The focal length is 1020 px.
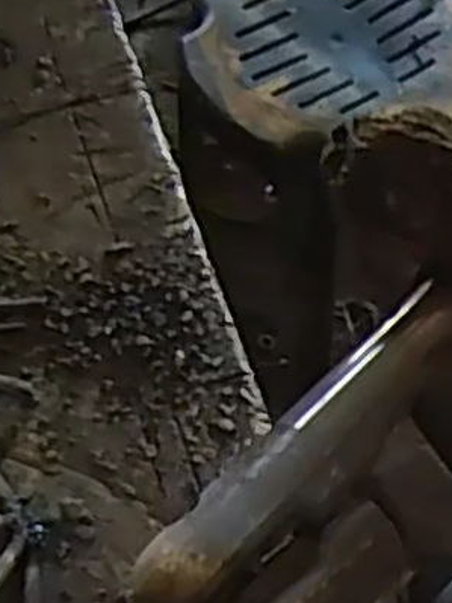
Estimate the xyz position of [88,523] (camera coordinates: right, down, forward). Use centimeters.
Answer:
(-4.7, 7.6, 34.9)

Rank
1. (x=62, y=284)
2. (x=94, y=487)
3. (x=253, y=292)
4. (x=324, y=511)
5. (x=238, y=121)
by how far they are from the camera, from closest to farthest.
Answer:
1. (x=324, y=511)
2. (x=94, y=487)
3. (x=62, y=284)
4. (x=238, y=121)
5. (x=253, y=292)

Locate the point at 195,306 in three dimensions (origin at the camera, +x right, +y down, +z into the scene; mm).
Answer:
(-11, 2, 387)

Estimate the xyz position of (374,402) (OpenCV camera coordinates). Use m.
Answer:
(0.033, 0.023, 0.228)

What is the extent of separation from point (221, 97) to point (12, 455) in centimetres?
74.2

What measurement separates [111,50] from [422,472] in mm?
296

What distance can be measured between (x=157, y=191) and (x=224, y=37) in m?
0.715

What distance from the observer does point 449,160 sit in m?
0.240

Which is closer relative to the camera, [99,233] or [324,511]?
[324,511]

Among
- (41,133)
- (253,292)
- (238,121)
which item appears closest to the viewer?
(41,133)

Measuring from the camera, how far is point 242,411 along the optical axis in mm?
361

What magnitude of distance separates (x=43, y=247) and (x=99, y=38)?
0.109 meters

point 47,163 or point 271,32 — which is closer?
point 47,163

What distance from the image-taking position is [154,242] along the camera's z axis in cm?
40.8

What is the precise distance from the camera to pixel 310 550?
0.214 m

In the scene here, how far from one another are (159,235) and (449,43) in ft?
2.447

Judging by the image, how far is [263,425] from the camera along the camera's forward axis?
35.7 centimetres

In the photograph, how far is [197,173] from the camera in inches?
59.81

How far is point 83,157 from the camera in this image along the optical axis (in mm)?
438

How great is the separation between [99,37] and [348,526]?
31.5cm

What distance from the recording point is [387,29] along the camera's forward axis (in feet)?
3.588

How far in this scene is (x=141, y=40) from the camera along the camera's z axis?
1.712m

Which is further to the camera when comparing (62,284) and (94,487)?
(62,284)
